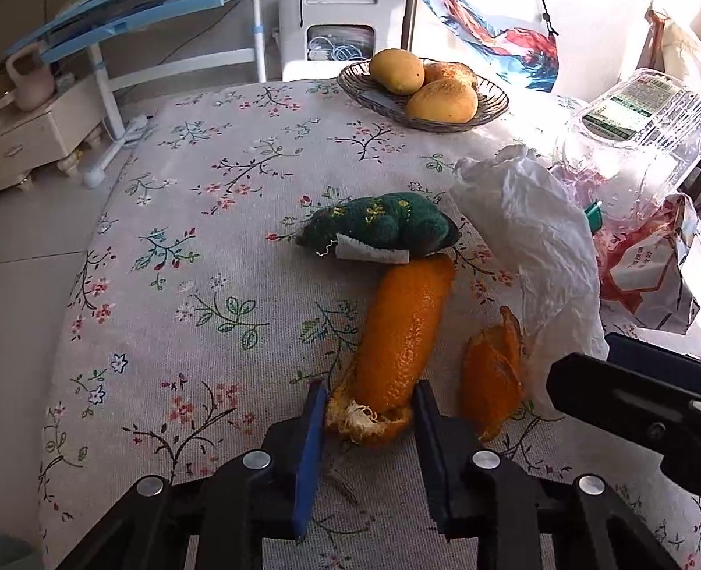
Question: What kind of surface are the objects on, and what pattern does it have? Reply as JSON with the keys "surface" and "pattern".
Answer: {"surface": "cloth-covered table", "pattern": "floral"}

Question: How far is the floral tabletop near (205, 250) from me, looking through this camera?
Answer: 7 inches.

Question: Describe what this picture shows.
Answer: A black gripper reaches toward a piece of orange peel on a flowery tablecloth, with a dark green object, crumpled white tissue, clear plastic packaging and a basket of yellowish fruit nearby.

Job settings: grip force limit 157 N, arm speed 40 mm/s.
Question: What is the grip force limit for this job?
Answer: The grip force limit is 157 N.

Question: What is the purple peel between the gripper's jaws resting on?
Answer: The peel between the jaws is orange, not purple, and it rests on a cloth with a flower pattern.

